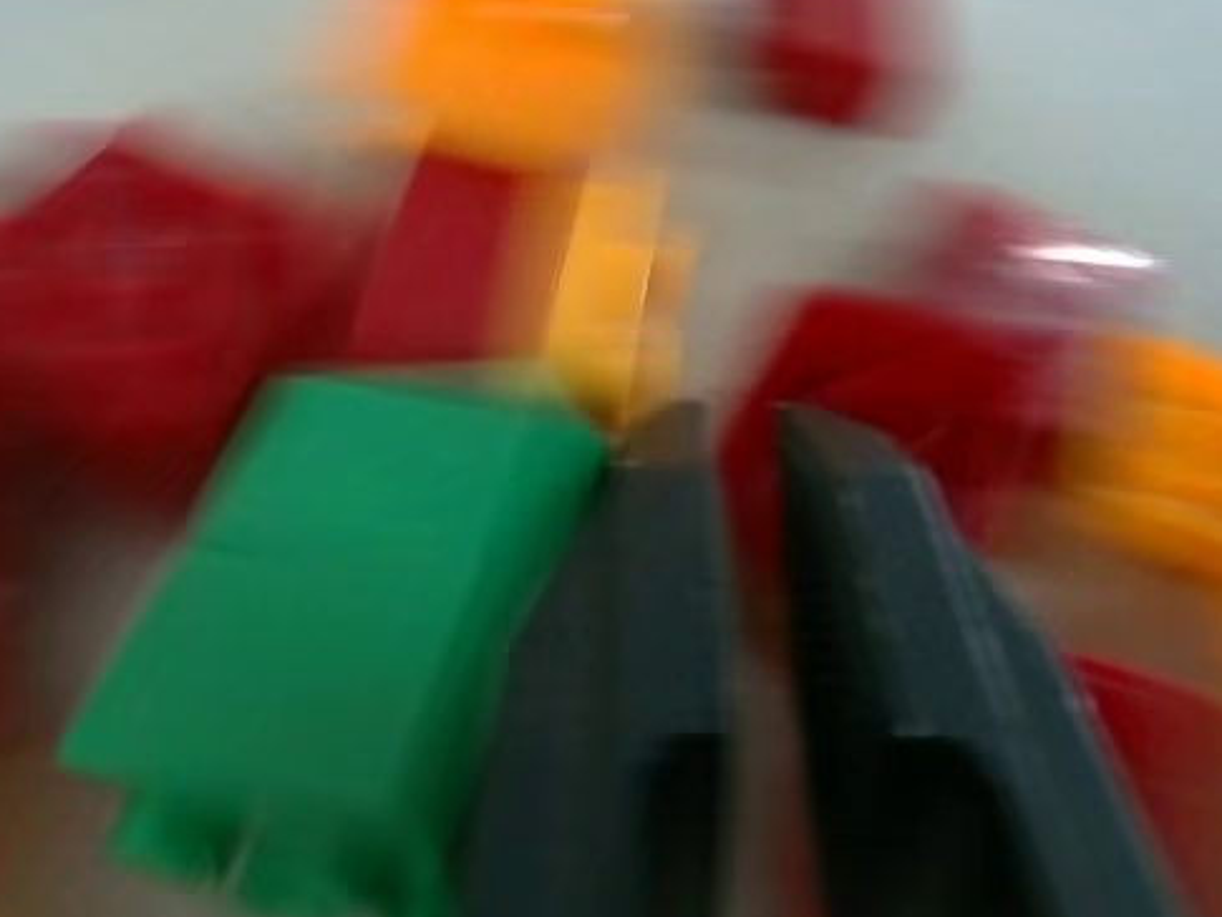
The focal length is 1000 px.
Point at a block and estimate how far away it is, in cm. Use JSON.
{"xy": [293, 709], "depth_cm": 7.5}
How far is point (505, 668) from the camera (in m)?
0.061
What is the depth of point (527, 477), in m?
0.085
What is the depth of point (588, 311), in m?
0.123
